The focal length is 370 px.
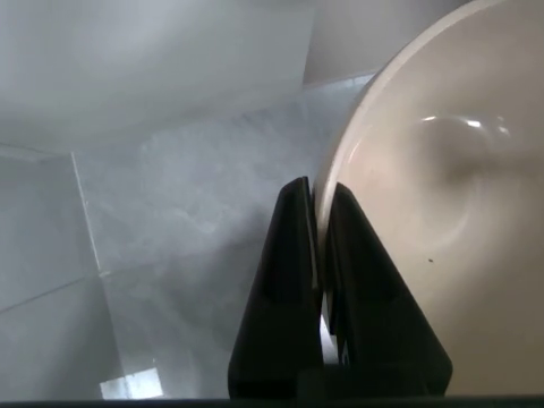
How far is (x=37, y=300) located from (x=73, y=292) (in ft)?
0.27

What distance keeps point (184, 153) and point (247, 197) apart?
14.9cm

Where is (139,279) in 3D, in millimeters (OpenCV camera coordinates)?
(-262, 150, 746)

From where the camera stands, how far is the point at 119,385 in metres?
0.72

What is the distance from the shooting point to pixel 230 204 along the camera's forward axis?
0.73 m

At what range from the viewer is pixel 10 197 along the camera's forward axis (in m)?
0.55

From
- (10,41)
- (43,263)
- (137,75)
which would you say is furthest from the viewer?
(43,263)

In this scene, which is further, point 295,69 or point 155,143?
point 155,143

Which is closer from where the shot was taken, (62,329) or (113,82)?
(113,82)

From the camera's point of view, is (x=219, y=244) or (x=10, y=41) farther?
(x=219, y=244)

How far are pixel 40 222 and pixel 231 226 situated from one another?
316mm

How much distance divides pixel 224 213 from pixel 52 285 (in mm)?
307

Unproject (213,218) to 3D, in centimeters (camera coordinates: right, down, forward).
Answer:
(-11.3, 2.8, 73.0)

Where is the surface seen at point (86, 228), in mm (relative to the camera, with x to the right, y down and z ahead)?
(-355, 47, 725)

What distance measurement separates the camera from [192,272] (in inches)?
29.18

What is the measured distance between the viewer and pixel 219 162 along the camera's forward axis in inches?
28.58

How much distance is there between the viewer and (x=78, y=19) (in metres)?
0.29

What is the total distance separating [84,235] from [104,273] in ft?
0.28

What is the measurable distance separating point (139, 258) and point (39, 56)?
1.594ft

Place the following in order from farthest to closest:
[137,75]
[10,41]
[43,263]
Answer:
[43,263]
[137,75]
[10,41]

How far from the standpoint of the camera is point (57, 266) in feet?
2.02

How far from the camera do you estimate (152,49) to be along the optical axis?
361 millimetres

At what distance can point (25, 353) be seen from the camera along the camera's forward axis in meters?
0.52
